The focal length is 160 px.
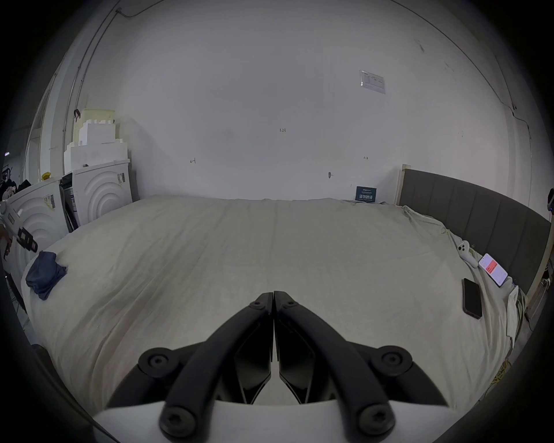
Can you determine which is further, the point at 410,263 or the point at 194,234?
the point at 194,234

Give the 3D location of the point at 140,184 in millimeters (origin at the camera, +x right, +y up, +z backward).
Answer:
(-1195, 327, -1080)

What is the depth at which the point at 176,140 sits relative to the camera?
3.190ft

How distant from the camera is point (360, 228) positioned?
0.615m

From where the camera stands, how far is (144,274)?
0.991 feet

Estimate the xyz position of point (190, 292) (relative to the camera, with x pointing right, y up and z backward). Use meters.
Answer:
(-0.177, -0.144, -0.286)

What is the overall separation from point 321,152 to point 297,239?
75.8 cm

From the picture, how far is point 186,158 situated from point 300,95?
0.913 metres

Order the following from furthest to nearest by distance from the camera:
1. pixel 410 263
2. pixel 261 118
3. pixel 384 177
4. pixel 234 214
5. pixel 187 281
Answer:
pixel 384 177, pixel 261 118, pixel 234 214, pixel 410 263, pixel 187 281

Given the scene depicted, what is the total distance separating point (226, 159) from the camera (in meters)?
1.036

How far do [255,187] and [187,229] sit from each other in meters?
0.644

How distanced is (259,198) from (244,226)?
1.835 ft

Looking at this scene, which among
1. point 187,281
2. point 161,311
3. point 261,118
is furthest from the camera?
point 261,118

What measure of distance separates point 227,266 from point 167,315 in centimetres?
18.2

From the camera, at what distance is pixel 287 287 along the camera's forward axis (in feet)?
1.062

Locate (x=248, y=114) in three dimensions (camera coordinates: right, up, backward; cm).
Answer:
(-19.0, 70.9, -92.7)

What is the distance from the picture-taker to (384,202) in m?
1.088

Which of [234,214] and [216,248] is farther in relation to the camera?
[234,214]

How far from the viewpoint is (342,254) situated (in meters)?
0.443

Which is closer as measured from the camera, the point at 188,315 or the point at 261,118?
the point at 188,315

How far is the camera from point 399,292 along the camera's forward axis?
11.44 inches

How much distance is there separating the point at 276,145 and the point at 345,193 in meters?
0.594

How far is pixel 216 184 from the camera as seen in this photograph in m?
1.095
